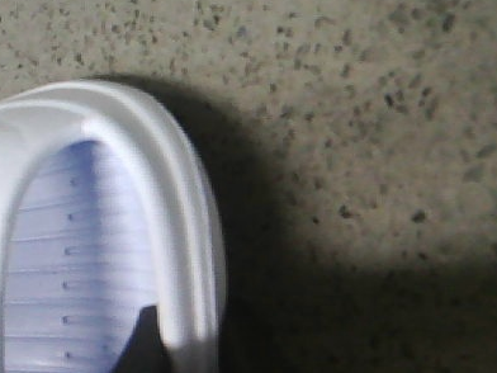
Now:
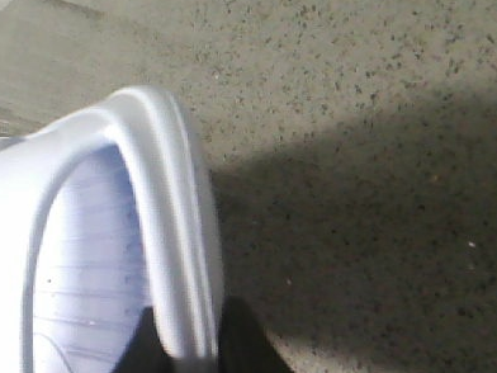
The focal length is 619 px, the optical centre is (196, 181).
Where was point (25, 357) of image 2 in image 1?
moved
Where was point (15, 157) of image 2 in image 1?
moved
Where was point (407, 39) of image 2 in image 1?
out of view
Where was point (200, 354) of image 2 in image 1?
moved
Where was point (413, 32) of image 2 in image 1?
out of view
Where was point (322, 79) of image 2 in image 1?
out of view
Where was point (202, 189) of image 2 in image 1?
moved
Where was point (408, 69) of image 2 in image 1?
out of view
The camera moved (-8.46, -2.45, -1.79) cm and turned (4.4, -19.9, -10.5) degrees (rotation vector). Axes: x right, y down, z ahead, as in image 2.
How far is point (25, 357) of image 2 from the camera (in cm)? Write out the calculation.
Same point in image 1: it moved, so can't triangulate
Estimated depth ≈ 12.1 cm
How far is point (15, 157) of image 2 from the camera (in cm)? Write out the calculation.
Same point in image 1: it moved, so can't triangulate
Estimated depth ≈ 14.5 cm
